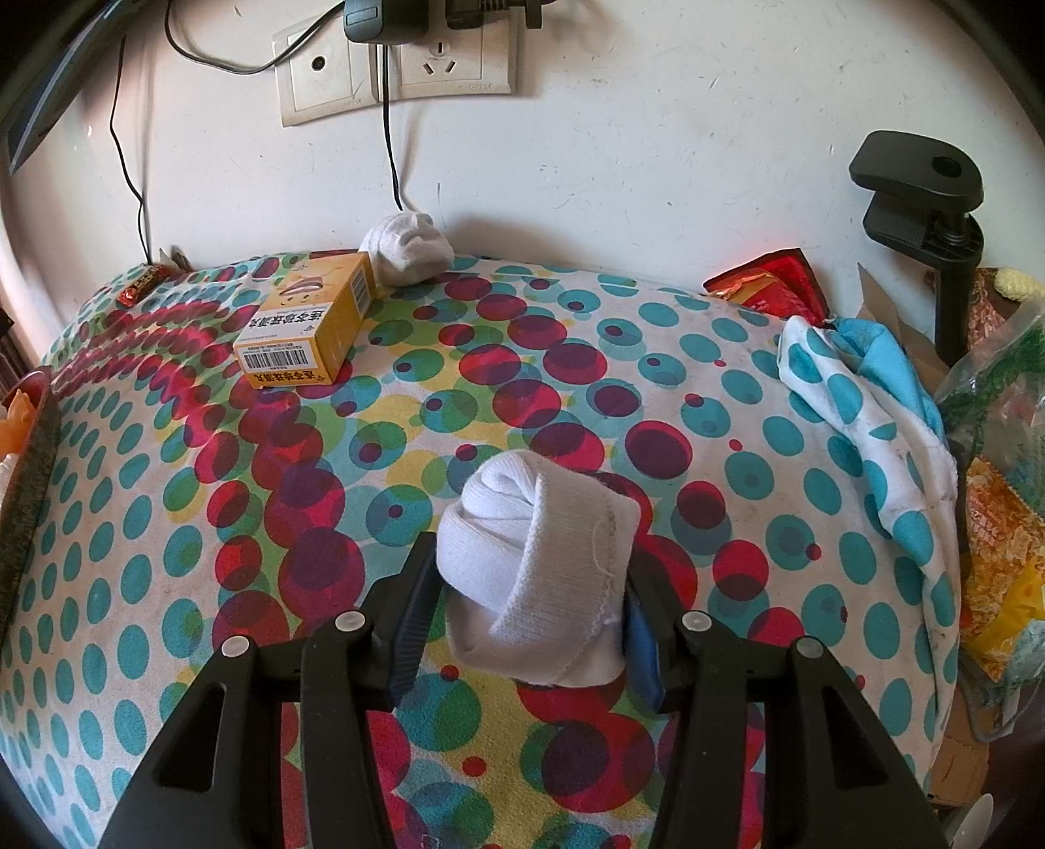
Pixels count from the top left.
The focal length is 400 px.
Set the gripper width for the rolled white sock: how wide is it? (Unit: mm)
approx. 46 millimetres
Depth reading at the dotted cloth? (Unit: mm)
approx. 128 millimetres
